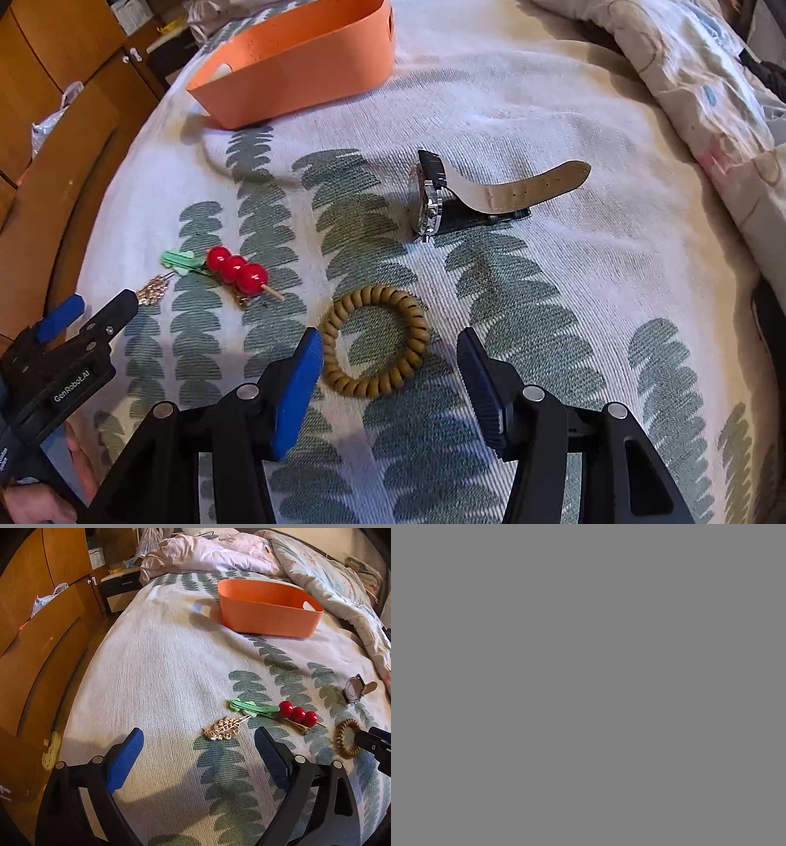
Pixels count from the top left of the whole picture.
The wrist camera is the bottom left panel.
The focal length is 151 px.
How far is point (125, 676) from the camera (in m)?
0.185
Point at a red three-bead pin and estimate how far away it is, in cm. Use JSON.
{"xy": [298, 714], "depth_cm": 13.8}
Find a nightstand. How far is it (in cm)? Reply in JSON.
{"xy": [119, 586], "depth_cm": 92.5}
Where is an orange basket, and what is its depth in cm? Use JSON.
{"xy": [266, 607], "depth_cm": 18.3}
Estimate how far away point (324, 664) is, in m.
0.176
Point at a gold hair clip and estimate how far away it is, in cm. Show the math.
Location: (223, 729)
Edges: (223, 718), (233, 736)
Size in the image = sqrt((233 - 223)**2 + (736 - 718)**2) = 21 px
Real size ~ 2.1 cm
Distance = focal length * real size / size in the image = 151 * 2.1 / 21 = 15.1 cm
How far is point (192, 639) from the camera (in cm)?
22.2
